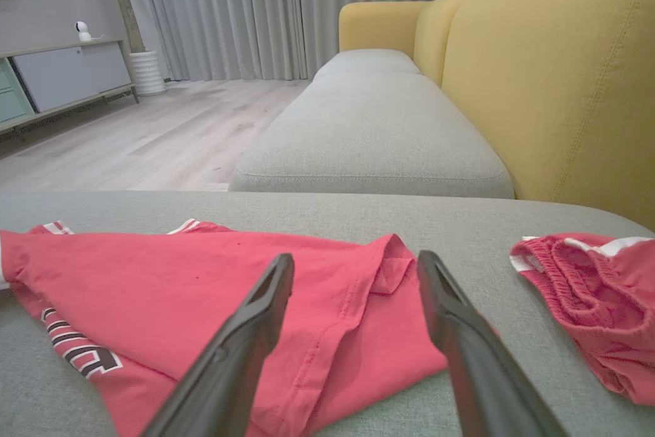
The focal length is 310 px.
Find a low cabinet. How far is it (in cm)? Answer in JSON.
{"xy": [27, 82], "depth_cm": 168.8}
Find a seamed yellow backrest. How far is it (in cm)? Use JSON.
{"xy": [606, 99], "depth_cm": 42.4}
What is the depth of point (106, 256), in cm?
25.6
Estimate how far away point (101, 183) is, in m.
1.312
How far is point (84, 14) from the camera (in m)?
2.367
